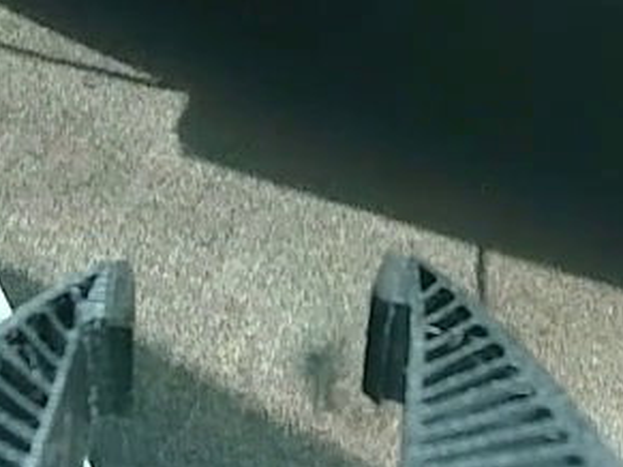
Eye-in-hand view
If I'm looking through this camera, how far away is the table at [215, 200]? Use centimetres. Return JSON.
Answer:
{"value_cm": 31.8}
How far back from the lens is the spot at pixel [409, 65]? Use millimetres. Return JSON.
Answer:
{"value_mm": 337}
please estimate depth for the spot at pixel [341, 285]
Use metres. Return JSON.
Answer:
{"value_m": 0.310}
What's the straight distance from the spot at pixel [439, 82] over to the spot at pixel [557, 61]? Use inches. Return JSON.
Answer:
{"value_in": 1.6}
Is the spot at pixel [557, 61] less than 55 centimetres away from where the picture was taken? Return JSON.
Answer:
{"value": true}
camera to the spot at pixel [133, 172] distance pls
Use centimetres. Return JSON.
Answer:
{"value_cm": 31.9}
